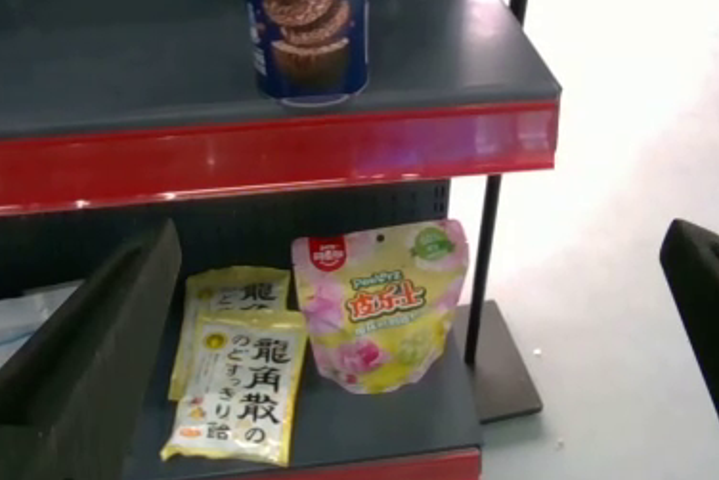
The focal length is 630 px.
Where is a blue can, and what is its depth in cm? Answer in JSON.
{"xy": [306, 6], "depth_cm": 31.3}
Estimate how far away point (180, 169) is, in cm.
35.2
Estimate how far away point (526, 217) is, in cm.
169.5
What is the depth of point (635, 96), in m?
2.054
